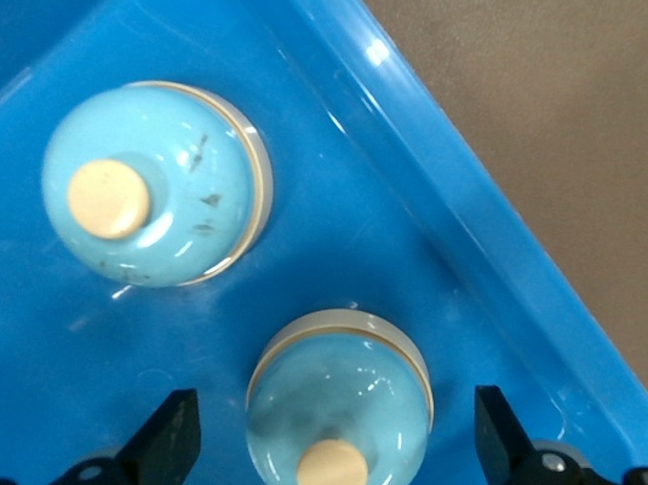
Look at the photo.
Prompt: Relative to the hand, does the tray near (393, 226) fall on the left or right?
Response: Right.

